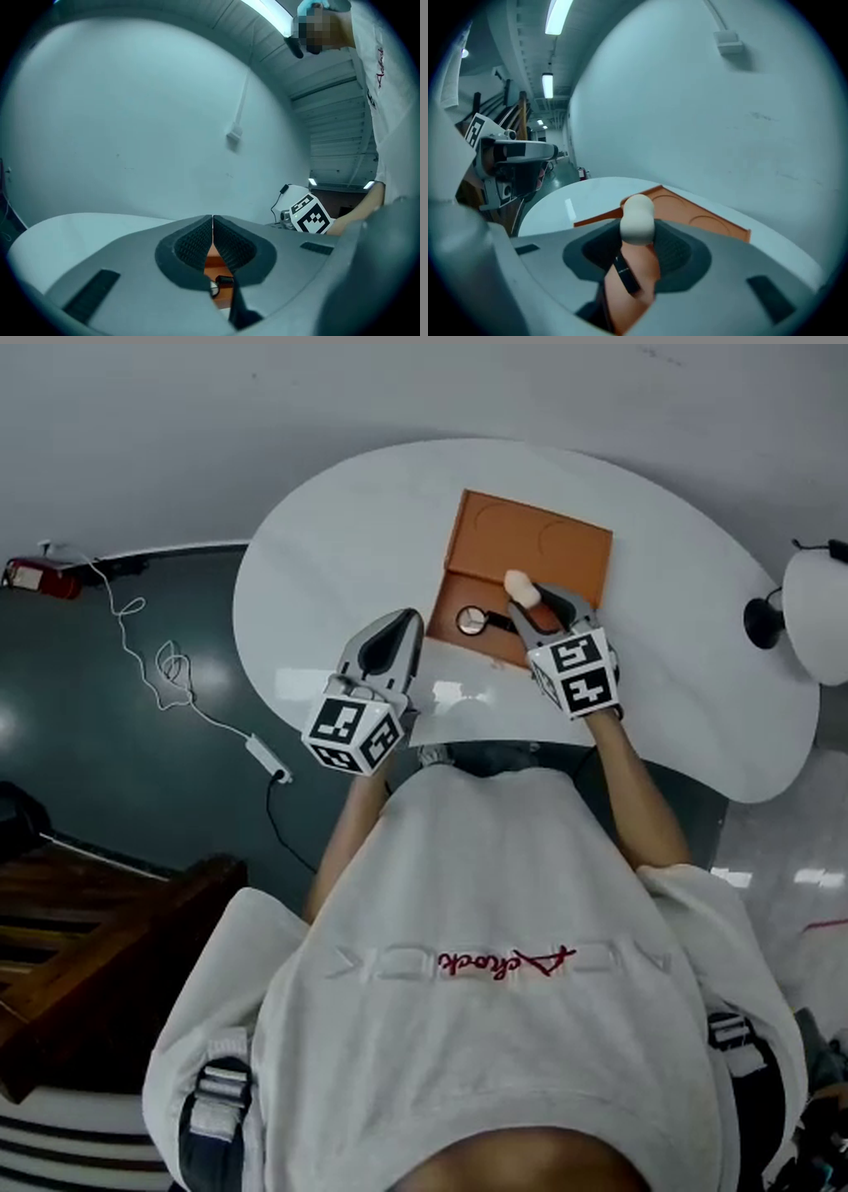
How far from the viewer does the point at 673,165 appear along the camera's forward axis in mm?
425

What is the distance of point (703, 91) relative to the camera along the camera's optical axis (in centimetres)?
26.1

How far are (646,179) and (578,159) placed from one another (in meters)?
2.061

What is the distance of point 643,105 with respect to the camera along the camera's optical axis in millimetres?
465

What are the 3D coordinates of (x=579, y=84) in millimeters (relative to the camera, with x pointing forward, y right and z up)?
(1306, -1086, 1525)

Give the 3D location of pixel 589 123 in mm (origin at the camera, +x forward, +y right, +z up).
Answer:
(1130, -645, 585)

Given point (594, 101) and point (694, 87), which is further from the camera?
point (594, 101)

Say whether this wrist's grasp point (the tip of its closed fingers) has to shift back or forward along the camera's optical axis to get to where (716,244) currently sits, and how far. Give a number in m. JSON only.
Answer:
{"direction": "back", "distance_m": 0.061}

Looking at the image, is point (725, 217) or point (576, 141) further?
point (576, 141)

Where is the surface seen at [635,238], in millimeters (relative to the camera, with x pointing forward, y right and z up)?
(91, -4, -72)

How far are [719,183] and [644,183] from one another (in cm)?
32.0

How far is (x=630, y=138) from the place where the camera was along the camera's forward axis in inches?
23.56

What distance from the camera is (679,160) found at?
39.7 centimetres

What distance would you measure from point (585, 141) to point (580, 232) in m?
1.628

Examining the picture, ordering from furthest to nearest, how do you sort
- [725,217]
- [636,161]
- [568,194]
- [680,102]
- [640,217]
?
[636,161]
[568,194]
[680,102]
[725,217]
[640,217]

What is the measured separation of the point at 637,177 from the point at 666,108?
0.424m

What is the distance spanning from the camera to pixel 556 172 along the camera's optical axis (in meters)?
2.455

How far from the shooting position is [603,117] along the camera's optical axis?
0.811 m

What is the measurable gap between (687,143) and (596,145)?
37.79 inches

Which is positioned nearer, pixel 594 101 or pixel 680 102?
pixel 680 102

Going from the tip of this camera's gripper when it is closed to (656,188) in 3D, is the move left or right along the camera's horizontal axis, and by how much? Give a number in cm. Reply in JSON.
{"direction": "right", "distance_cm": 5.4}

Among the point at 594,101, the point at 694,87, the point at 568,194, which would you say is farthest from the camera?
the point at 594,101

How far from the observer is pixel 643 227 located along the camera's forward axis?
0.094 meters

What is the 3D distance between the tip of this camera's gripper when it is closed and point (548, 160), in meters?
0.149

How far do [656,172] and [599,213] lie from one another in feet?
1.080

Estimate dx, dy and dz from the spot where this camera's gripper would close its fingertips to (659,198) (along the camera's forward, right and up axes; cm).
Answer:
(13.8, 6.0, -2.2)

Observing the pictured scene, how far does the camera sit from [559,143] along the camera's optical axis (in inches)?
130.26
